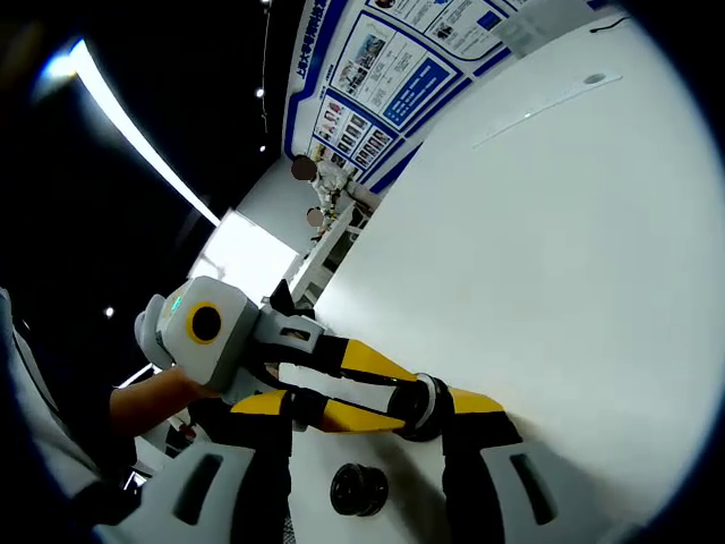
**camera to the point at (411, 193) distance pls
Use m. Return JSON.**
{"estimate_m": 0.499}

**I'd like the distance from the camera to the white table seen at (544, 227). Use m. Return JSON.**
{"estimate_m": 0.131}

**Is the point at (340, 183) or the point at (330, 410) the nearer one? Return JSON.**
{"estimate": "point at (330, 410)"}

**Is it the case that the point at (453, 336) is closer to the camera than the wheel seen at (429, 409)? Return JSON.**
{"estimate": false}

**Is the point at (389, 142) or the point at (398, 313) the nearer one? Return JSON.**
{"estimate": "point at (398, 313)"}

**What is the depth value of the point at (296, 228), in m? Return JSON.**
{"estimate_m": 4.063}

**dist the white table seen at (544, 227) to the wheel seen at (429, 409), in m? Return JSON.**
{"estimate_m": 0.141}

